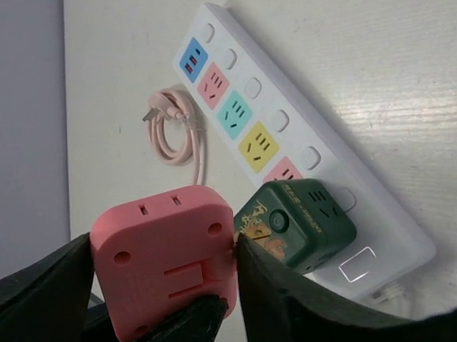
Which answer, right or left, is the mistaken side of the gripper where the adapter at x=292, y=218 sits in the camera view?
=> left
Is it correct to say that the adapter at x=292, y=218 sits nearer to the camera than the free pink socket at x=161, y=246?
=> no
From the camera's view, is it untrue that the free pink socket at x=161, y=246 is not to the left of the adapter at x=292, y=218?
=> yes
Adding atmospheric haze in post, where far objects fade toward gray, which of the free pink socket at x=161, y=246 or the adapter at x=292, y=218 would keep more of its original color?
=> the free pink socket
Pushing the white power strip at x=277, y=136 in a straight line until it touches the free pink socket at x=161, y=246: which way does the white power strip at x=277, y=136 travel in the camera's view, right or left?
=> left
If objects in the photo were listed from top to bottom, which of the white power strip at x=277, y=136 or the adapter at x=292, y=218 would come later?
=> the adapter
